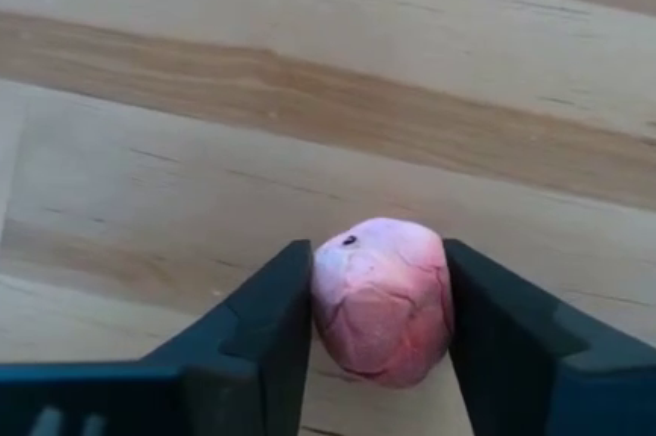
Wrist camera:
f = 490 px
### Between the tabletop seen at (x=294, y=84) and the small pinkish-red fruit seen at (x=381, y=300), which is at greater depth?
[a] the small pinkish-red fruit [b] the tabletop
[b] the tabletop

